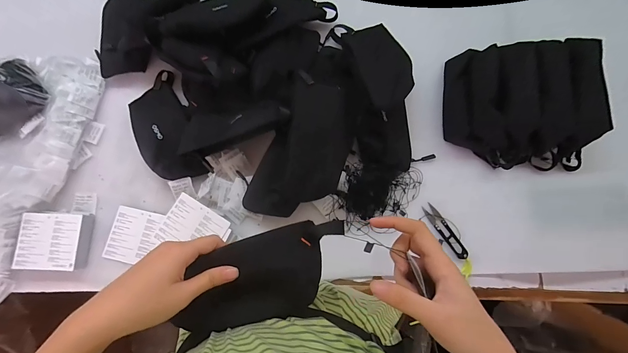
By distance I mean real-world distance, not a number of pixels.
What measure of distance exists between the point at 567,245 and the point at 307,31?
0.59 meters

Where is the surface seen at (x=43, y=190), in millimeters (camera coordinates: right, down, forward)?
(-461, 23, 524)

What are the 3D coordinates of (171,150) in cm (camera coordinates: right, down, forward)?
(-24.3, -4.4, 52.2)

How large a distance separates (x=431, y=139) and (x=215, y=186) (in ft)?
1.27

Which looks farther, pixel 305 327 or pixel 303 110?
pixel 303 110

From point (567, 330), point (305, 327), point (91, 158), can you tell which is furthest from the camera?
point (567, 330)

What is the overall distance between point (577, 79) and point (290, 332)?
0.55 meters

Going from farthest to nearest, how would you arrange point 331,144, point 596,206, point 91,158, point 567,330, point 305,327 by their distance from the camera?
1. point 567,330
2. point 91,158
3. point 596,206
4. point 331,144
5. point 305,327

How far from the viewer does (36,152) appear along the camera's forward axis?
1.688ft

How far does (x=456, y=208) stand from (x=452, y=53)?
0.30 metres

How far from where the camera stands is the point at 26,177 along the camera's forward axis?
50.3 cm

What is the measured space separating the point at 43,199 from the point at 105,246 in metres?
0.13

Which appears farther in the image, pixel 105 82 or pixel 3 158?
pixel 105 82

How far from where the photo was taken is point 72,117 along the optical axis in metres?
0.55

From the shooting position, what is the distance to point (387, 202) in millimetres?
527

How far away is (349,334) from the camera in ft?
1.06

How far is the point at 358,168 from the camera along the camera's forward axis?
21.25 inches

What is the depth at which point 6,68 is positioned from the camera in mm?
523

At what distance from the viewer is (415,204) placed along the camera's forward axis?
20.90 inches

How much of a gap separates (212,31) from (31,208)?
42.6cm

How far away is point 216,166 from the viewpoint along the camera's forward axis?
1.787 ft

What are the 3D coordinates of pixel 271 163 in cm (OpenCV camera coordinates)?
(-6.8, -2.0, 49.3)

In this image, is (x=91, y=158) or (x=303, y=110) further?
(x=91, y=158)
